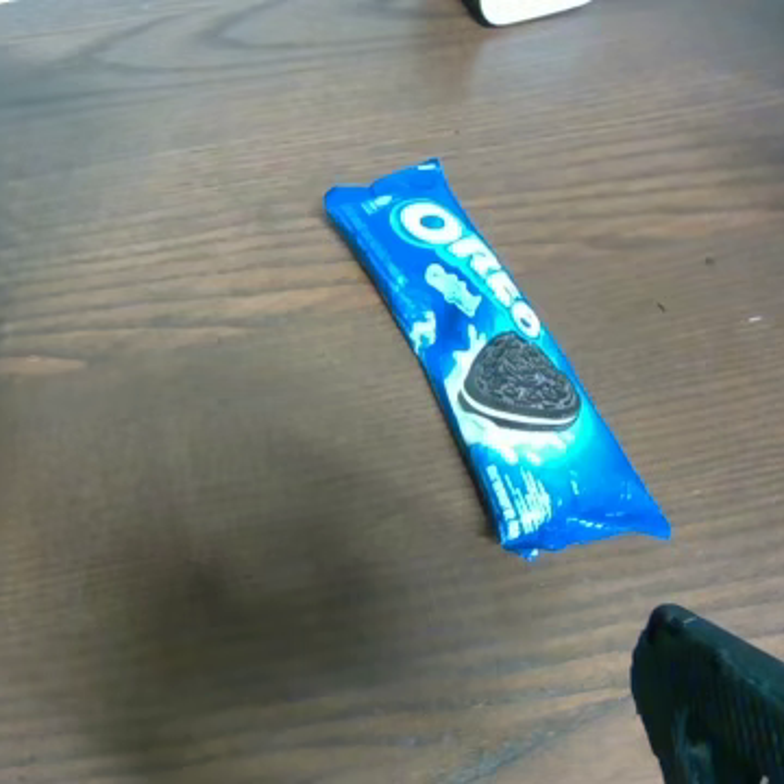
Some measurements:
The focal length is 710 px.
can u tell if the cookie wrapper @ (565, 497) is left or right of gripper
The cookie wrapper @ (565, 497) lies to the gripper's right.
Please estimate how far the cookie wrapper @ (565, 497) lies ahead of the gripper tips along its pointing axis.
Measured along the approach axis, the fingertips are short of the cookie wrapper @ (565, 497) by 13.1cm.
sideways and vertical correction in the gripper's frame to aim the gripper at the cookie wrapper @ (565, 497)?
The alignment correction needed for the cookie wrapper @ (565, 497) in the gripper's frame is 9.4cm to the right and 6.6cm down.
